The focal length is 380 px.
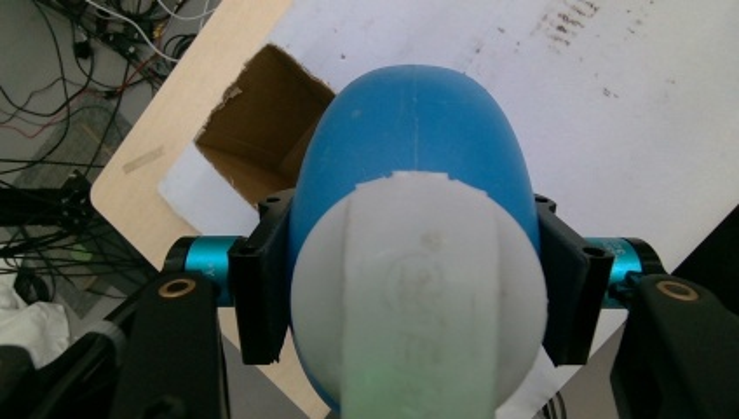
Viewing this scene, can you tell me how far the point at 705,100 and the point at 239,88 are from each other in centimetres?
44.1

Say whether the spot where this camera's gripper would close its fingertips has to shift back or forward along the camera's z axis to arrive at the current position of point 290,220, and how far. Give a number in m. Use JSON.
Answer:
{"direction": "back", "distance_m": 0.021}

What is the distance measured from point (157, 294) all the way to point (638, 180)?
1.450ft

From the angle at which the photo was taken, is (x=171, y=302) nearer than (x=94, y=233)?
Yes

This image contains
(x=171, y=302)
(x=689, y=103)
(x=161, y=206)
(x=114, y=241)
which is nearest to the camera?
(x=171, y=302)

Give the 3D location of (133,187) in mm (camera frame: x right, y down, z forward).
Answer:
(-301, -28, 479)

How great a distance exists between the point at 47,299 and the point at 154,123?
1075 millimetres

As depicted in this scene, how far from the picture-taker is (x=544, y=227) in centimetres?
9.2

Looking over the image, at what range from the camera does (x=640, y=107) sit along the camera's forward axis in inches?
14.97

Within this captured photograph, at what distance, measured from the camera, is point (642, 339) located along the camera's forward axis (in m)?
0.066

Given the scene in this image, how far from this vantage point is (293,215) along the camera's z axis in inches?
3.59

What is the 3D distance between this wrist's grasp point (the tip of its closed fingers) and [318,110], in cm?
34.4

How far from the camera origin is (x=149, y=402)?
1.92 inches

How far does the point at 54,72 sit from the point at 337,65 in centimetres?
142.9

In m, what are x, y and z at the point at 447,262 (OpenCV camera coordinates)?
(0.011, 0.008, 0.055)

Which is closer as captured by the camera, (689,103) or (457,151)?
(457,151)

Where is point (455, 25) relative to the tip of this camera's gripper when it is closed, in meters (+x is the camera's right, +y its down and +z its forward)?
(0.085, -0.209, 0.299)

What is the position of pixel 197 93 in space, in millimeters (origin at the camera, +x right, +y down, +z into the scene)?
(-213, -144, 467)

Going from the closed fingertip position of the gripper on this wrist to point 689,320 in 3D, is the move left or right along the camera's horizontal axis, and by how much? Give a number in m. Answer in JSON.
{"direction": "right", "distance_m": 0.043}

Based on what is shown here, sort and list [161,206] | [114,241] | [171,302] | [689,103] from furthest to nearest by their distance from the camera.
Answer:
1. [114,241]
2. [161,206]
3. [689,103]
4. [171,302]

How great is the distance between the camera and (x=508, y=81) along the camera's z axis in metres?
0.402

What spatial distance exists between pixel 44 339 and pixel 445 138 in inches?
58.22

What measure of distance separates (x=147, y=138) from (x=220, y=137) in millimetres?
227

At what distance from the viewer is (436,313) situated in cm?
5.4

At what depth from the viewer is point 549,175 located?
1.290 ft

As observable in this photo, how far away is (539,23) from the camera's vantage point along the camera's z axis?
39.8cm

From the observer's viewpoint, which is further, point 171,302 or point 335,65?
point 335,65
